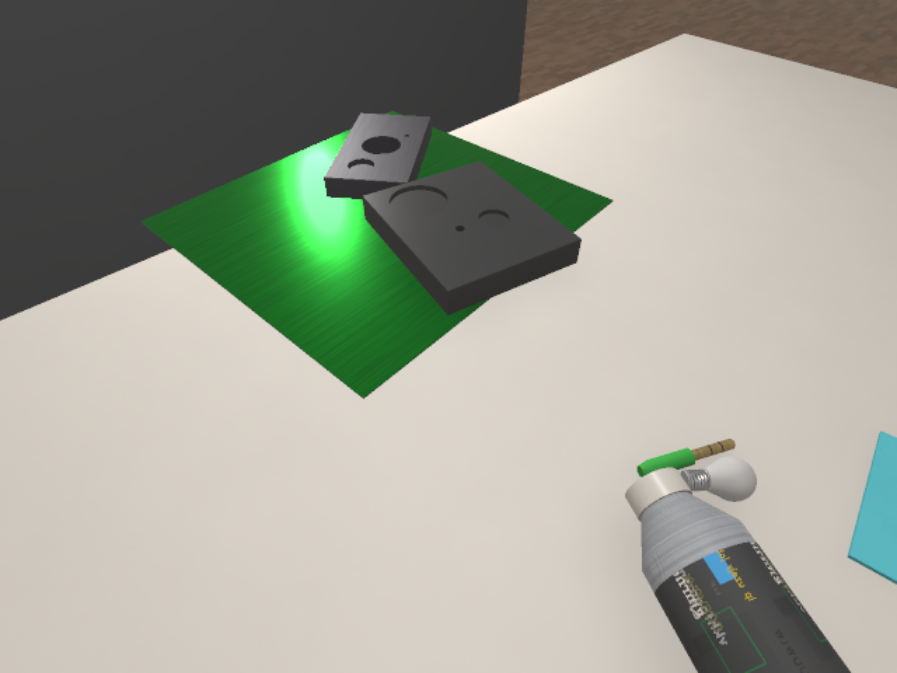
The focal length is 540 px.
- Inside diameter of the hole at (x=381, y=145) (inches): 1.6
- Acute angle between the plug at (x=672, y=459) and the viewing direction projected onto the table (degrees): 73
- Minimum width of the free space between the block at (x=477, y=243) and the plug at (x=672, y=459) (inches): 6.6
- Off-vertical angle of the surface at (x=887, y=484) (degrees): 90
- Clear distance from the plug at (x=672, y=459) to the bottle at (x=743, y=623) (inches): 0.6
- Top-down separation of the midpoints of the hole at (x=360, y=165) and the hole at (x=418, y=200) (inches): 3.6
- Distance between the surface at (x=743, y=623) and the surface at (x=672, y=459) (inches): 4.2
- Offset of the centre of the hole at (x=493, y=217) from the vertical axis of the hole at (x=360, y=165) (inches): 6.2
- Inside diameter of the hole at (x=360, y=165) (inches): 1.0
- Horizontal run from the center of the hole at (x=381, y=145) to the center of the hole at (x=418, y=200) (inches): 4.7
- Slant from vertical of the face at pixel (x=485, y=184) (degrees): 90
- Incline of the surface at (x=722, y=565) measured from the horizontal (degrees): 14
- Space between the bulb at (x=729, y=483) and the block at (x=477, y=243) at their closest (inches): 7.3
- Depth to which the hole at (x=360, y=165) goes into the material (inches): 0.2
